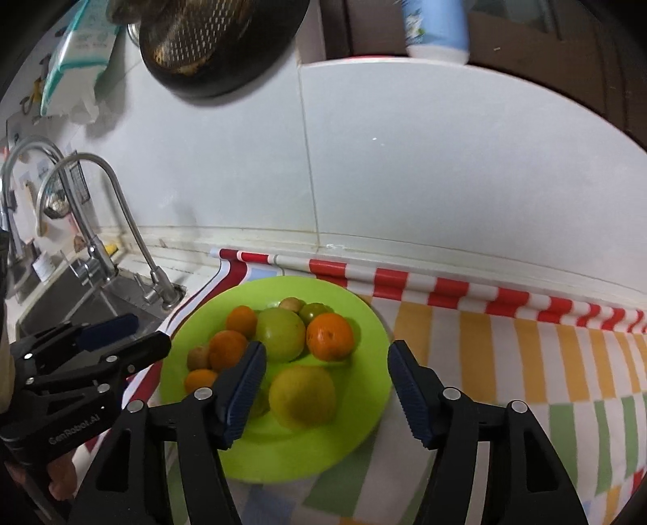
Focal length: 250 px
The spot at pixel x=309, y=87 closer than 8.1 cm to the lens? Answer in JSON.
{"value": false}

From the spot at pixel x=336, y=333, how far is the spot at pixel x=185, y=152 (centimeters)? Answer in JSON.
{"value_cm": 29.7}

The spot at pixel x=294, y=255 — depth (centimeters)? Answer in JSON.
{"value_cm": 29.0}

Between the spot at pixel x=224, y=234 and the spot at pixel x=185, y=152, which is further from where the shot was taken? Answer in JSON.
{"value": "spot at pixel x=224, y=234"}

